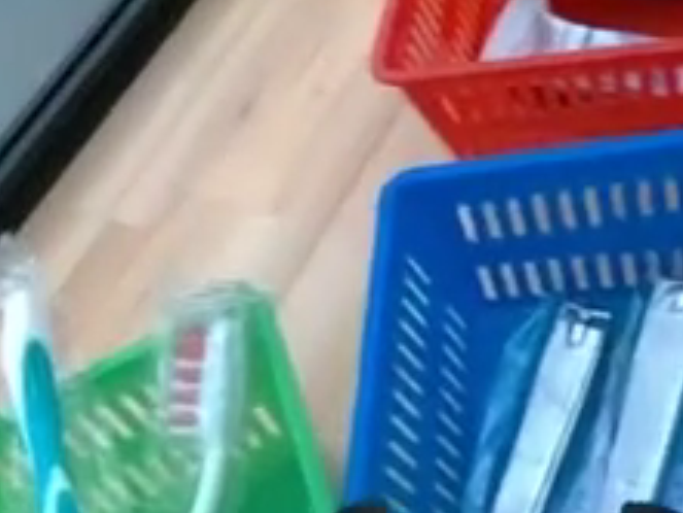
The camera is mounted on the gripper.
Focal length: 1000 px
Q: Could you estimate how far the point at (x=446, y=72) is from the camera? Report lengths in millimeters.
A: About 301 mm
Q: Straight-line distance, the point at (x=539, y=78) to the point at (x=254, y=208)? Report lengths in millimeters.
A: About 123 mm
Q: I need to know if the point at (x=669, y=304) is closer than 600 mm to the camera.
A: Yes
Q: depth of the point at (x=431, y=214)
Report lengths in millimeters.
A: About 277 mm
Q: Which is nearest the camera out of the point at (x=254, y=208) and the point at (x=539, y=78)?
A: The point at (x=539, y=78)
